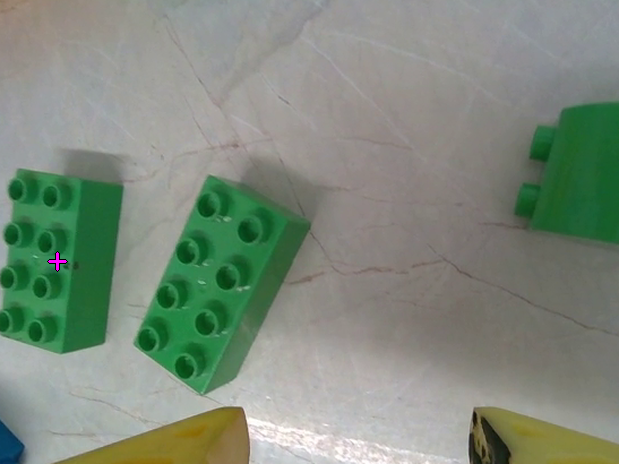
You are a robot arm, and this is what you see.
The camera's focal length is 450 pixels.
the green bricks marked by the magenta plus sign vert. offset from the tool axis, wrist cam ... 3 millimetres up
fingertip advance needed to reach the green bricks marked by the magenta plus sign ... 73 millimetres
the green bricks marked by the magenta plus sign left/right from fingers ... 107 millimetres to the left
